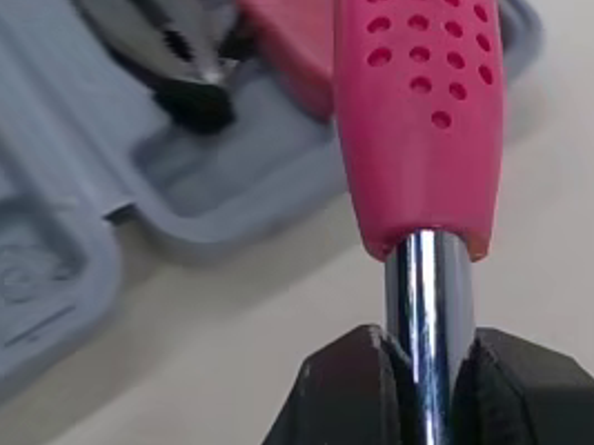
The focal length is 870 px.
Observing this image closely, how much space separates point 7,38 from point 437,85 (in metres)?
0.130

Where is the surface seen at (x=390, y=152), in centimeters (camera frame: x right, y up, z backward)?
(1.1, 0.8, -10.2)

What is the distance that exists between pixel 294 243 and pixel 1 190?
2.52 inches

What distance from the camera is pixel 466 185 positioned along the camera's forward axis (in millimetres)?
101

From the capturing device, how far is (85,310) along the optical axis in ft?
0.574

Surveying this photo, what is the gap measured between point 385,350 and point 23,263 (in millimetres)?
116

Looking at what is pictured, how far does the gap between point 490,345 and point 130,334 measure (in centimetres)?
11.5

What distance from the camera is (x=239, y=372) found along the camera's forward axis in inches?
7.39

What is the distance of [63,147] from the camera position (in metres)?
0.191

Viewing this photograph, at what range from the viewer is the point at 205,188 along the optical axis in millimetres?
202

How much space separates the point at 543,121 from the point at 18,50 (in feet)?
0.433

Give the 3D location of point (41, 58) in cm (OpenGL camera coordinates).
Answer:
(-5.7, 3.6, -20.3)

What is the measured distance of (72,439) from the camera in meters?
0.176

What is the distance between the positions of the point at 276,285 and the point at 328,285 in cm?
1.2

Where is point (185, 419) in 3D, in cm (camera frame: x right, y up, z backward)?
(-2.3, -4.1, -18.1)

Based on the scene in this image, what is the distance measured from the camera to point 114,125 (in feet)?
0.653

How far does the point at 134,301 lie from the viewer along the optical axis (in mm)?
191

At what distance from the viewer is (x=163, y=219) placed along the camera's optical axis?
189mm
